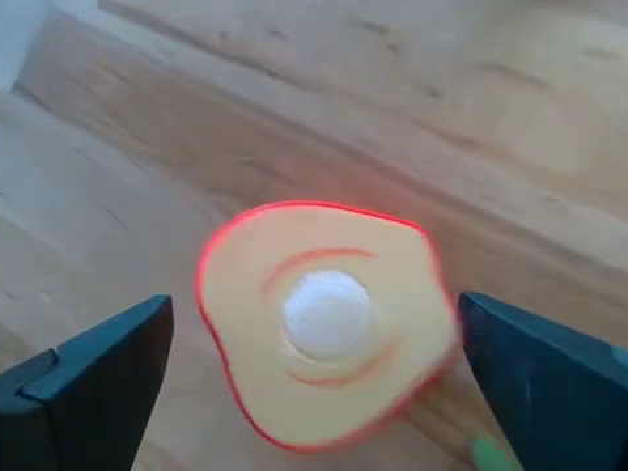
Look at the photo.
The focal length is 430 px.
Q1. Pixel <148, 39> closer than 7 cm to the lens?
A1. no

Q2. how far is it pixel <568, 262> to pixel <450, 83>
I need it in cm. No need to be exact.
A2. 6

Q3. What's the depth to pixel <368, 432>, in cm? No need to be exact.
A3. 12

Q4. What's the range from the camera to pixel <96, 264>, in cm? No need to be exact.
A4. 14

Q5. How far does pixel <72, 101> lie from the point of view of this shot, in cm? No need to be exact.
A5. 15

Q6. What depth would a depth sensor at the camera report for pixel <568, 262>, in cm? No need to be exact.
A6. 11

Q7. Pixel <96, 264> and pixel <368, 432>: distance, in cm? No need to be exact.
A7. 10

